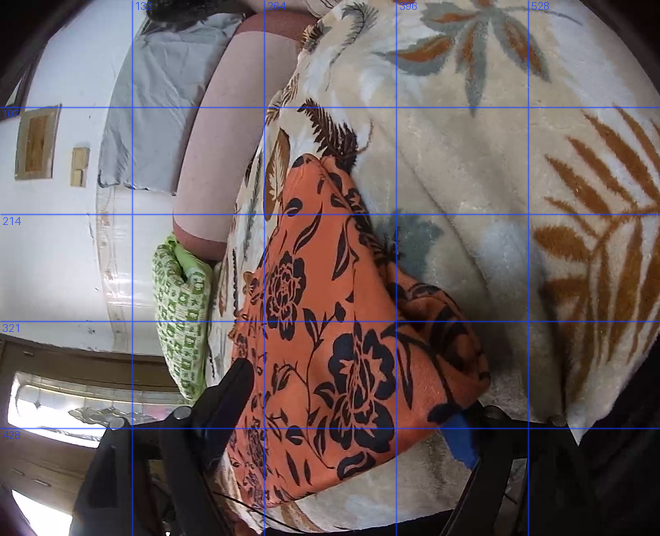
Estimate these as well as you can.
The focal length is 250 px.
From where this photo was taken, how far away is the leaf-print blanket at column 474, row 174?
0.093 m
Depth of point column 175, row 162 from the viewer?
0.617 m
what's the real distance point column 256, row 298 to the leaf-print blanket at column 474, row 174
0.276 m
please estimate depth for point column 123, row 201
0.725 m
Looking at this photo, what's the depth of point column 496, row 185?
0.089 m
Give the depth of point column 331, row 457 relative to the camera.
0.136 m
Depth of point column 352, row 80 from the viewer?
0.151 m
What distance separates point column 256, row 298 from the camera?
0.308 m
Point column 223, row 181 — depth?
0.601 m
